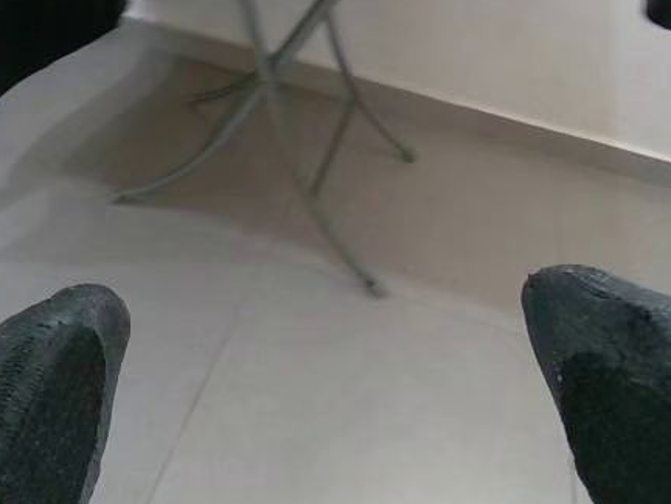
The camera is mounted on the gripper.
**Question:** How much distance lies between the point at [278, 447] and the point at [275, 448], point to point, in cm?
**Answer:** 0.5 cm

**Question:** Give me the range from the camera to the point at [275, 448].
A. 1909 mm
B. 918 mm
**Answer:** B

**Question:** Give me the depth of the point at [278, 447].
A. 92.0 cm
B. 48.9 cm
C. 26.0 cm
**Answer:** A

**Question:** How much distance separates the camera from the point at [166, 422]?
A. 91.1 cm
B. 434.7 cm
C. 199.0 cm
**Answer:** A

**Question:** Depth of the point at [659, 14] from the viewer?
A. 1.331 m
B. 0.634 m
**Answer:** B

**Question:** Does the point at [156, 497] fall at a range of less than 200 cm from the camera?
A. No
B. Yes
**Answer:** B

